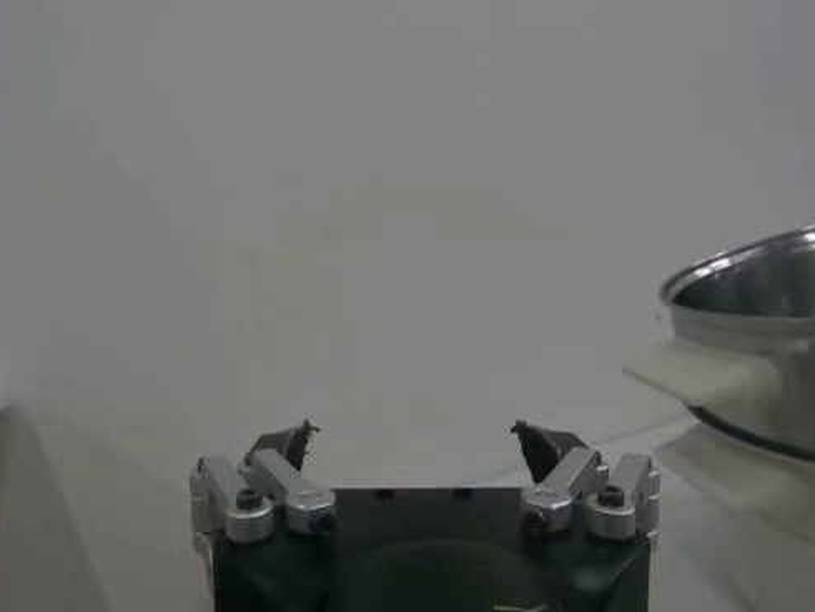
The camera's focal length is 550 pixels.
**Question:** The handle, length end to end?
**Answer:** 0.085 m

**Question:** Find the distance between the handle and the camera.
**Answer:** 0.282 m

